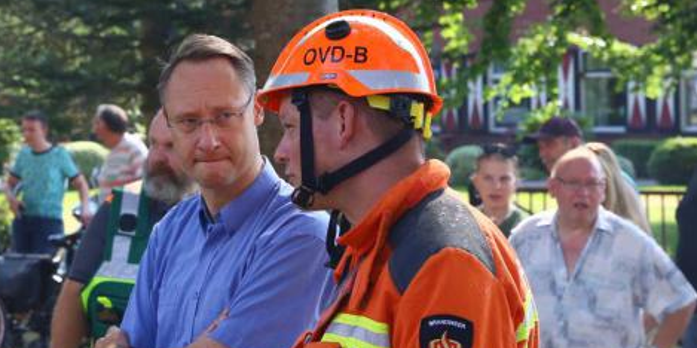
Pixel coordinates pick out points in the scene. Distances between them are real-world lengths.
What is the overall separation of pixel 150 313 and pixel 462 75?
13.3 m

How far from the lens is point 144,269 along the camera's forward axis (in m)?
4.05

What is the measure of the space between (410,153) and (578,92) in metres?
37.3

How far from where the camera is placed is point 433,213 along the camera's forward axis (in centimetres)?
263

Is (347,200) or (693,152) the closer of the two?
(347,200)

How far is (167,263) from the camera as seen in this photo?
158 inches

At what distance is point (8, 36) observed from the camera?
18.3 meters

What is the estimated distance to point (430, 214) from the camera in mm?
2624

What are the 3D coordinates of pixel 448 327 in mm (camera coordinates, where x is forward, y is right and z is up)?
(2462, 167, -259)

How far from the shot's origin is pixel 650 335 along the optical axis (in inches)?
249

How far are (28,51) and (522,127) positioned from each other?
21.6ft

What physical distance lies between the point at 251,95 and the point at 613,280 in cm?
253

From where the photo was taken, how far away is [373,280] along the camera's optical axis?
2643 millimetres

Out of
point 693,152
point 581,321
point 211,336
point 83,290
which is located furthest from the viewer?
point 693,152

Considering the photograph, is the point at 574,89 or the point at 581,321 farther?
the point at 574,89

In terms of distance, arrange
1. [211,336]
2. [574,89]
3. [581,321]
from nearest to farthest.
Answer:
[211,336], [581,321], [574,89]

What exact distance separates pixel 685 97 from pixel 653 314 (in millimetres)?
33779

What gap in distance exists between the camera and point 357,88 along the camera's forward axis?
2745mm

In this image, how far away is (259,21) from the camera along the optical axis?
22.0ft

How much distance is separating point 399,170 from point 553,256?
331cm

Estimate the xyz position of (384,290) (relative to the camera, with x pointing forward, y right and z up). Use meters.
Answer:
(2.59, 0.06, -0.21)

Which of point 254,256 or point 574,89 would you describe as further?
point 574,89

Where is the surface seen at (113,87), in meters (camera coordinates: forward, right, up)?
(17.02, -2.78, 1.03)
